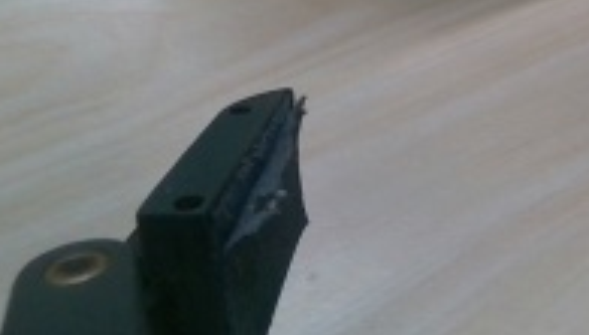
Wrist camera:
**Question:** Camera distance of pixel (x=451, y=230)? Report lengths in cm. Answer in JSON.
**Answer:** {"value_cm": 18.0}

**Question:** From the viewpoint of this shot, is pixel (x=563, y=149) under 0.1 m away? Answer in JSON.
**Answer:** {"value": false}

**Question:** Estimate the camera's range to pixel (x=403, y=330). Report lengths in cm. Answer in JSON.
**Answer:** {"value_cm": 16.3}

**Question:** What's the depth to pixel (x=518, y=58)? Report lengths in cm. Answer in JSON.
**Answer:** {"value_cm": 22.2}

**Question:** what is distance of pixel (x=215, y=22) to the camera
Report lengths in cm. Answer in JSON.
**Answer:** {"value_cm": 20.5}

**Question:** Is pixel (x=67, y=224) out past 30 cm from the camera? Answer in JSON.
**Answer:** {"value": false}

